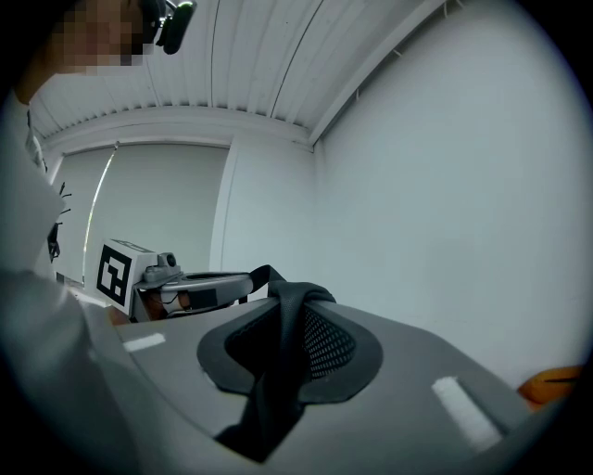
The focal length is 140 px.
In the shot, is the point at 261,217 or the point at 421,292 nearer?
the point at 421,292

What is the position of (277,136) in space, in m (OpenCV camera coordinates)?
(-0.250, -1.282, 1.610)

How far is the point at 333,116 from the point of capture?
1.28 meters

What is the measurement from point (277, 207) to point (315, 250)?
61.0 cm

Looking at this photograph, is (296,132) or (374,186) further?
(296,132)

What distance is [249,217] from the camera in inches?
52.01

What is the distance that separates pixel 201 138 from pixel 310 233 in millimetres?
1834

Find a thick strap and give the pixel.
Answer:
(279, 372)

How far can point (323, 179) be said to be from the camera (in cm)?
155.6

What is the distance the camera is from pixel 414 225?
655 mm

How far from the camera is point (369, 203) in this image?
982 millimetres

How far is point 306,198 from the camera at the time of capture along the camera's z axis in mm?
1577

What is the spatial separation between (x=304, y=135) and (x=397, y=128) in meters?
1.29

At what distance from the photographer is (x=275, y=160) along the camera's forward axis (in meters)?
1.54

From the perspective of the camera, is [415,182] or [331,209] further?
[331,209]

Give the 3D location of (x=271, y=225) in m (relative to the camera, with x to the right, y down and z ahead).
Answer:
(-0.255, -0.087, 1.379)

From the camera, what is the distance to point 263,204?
4.570 ft

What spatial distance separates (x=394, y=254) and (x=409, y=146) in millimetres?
705
